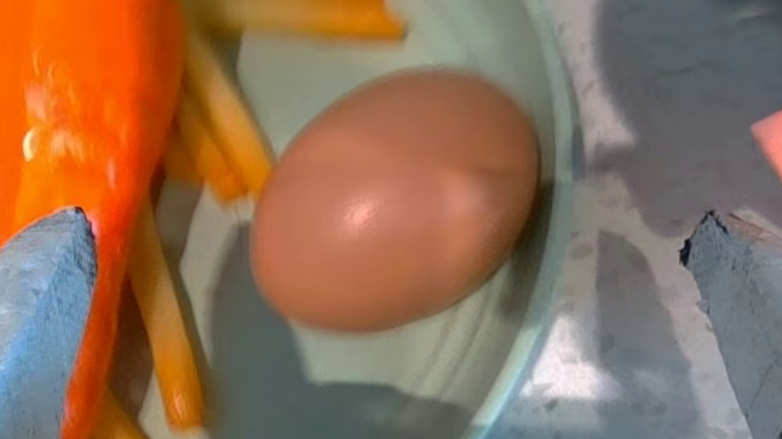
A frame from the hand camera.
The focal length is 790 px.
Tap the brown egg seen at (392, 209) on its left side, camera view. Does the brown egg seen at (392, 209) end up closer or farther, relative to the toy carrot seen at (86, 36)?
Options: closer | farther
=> farther
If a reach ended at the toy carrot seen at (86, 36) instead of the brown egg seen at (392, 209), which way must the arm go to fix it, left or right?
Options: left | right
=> right
